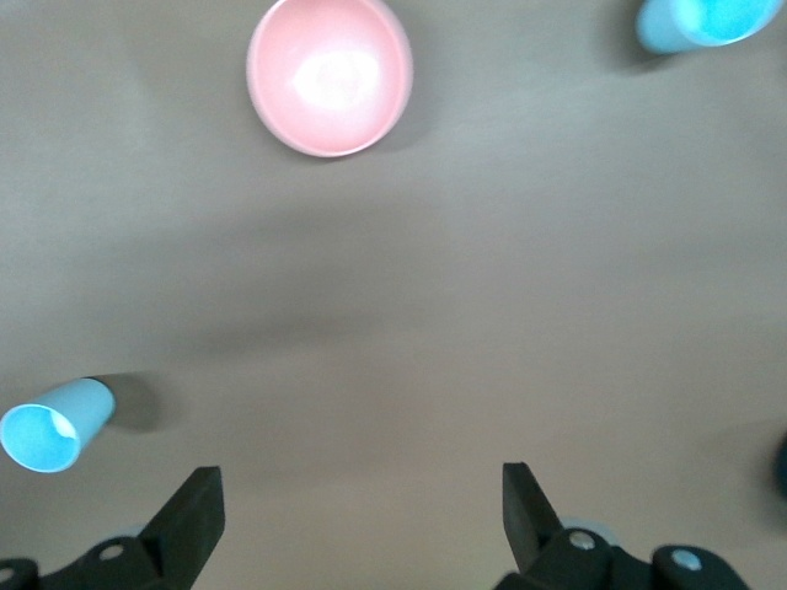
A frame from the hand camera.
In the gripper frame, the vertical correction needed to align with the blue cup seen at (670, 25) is 25 cm up.
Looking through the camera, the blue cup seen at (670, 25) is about 38 cm away.
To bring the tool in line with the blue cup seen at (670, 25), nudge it right.
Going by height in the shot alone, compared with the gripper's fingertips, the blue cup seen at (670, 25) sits higher.
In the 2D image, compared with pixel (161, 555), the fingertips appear higher.
